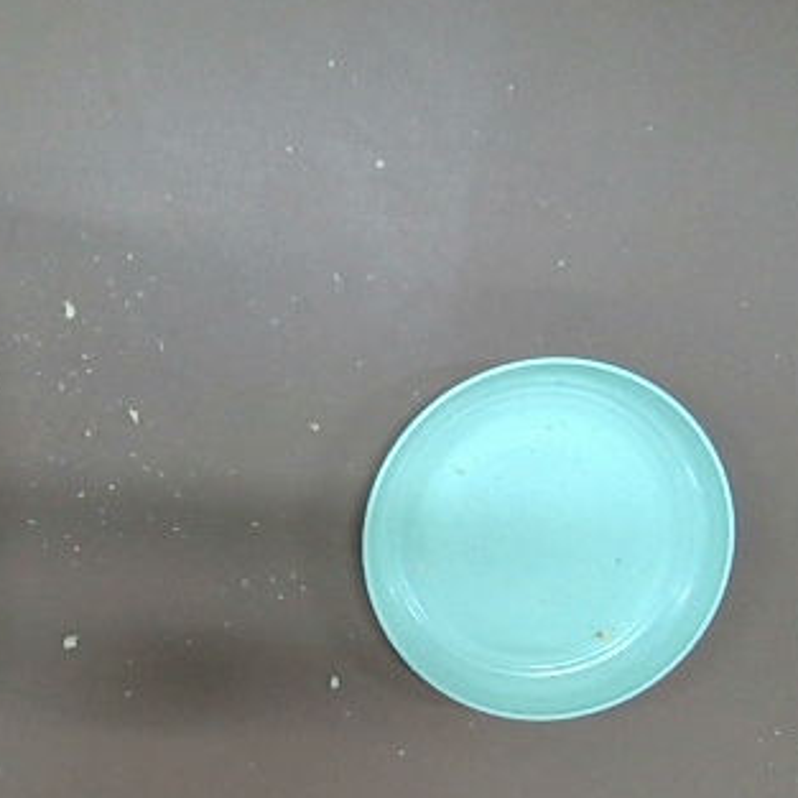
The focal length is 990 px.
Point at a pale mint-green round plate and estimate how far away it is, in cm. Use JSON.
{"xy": [549, 516], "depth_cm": 54.3}
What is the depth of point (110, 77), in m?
0.509
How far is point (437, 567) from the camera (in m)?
0.547
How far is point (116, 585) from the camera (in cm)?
55.6
